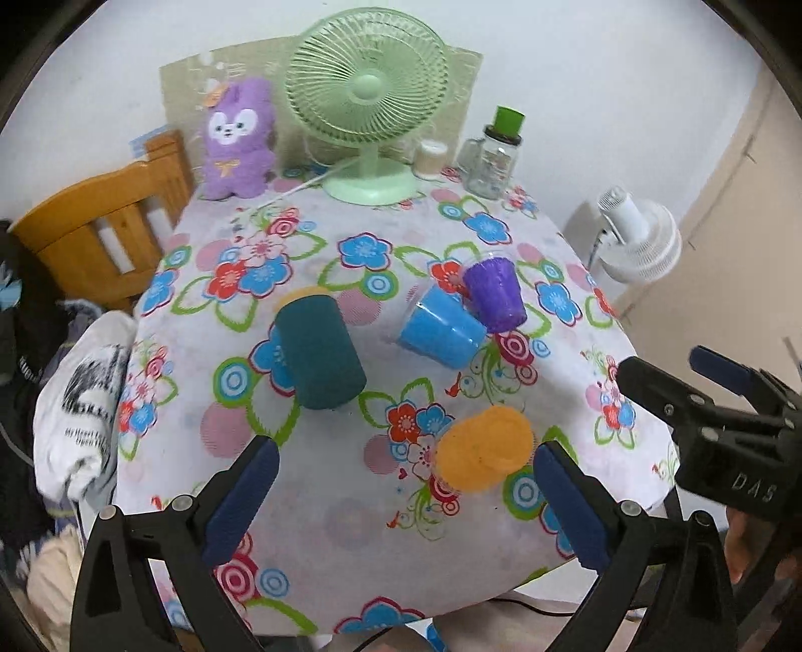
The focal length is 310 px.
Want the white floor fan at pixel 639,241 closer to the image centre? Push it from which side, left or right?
right

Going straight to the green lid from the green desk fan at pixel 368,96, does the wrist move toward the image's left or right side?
right

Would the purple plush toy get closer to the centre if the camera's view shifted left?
yes

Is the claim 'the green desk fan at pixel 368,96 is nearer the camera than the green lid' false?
no

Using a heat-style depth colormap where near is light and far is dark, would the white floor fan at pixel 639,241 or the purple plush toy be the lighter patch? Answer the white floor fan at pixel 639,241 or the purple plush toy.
the purple plush toy

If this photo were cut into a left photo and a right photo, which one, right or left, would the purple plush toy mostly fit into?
left

